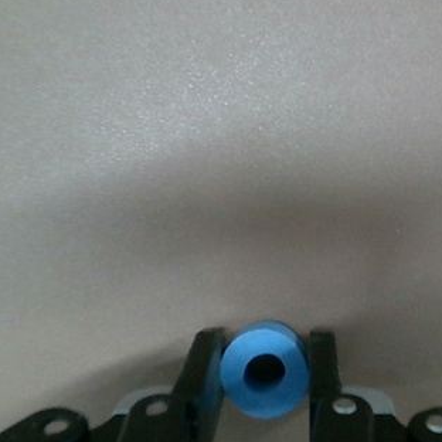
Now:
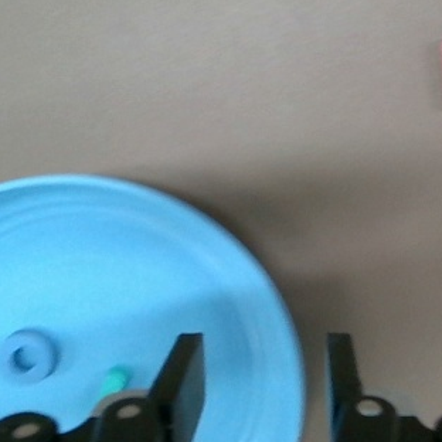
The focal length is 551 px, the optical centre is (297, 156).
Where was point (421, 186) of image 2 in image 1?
out of view
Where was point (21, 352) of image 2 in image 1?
out of view
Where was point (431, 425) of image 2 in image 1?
on the gripper
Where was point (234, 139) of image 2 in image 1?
out of view
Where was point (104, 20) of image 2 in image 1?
out of view
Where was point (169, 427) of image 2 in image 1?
on the gripper
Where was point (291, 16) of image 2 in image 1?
out of view
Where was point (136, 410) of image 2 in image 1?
on the gripper
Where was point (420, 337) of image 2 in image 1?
out of view
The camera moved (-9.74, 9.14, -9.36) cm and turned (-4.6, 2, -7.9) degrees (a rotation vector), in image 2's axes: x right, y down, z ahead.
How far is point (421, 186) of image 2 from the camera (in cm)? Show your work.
Same point in image 1: out of view, so can't triangulate
Depth by eye ≈ 26.2 cm
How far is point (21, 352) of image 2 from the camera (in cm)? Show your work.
Same point in image 1: out of view, so can't triangulate
Depth by eye ≈ 25.2 cm
